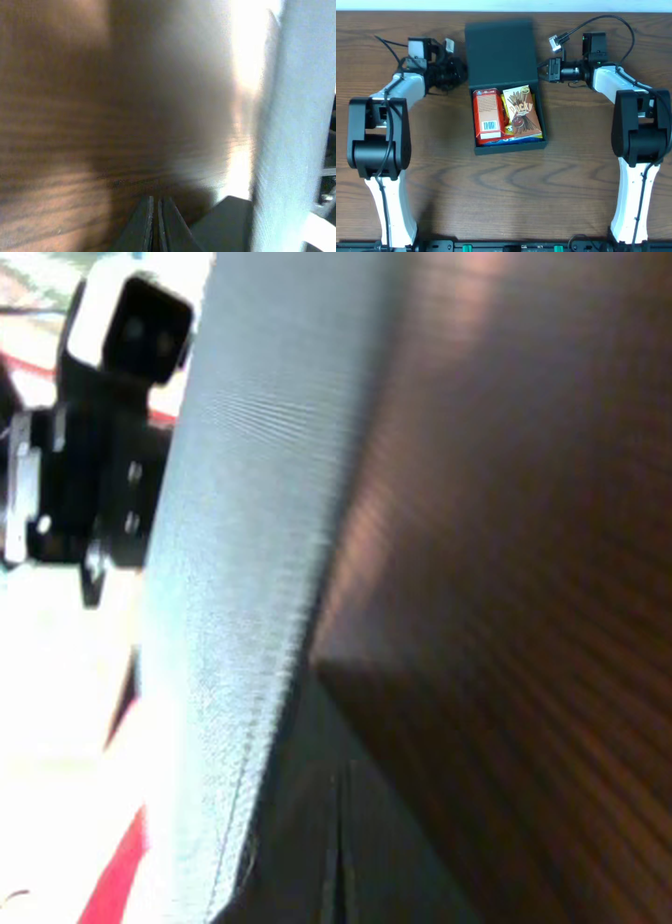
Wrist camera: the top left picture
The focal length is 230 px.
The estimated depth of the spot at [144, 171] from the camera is 17 cm.
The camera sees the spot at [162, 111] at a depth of 18 cm.
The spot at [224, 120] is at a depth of 29 cm.
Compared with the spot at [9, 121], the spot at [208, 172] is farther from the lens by 17 cm.
